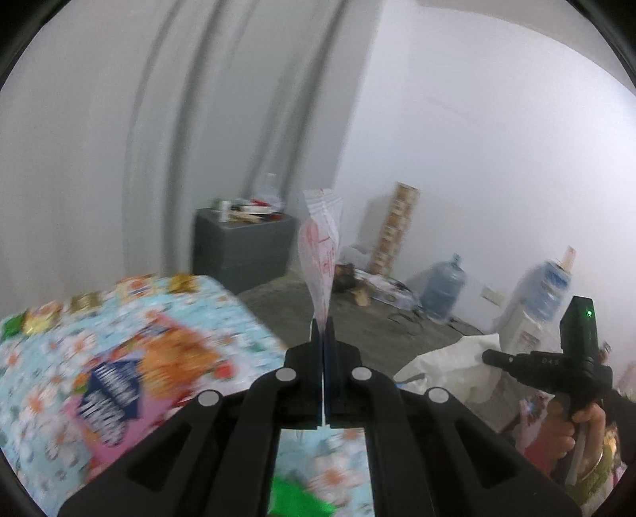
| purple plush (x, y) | Not in the image. |
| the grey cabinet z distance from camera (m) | 1.21 |
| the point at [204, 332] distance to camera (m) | 0.36 |
